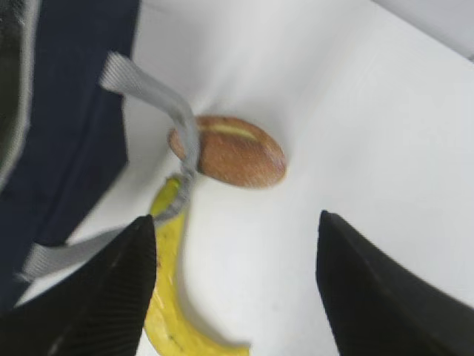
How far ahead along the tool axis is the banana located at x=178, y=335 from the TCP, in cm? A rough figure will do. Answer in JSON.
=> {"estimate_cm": 15}
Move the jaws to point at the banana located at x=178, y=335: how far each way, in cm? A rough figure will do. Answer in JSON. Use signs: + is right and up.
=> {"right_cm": -5, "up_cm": -21}
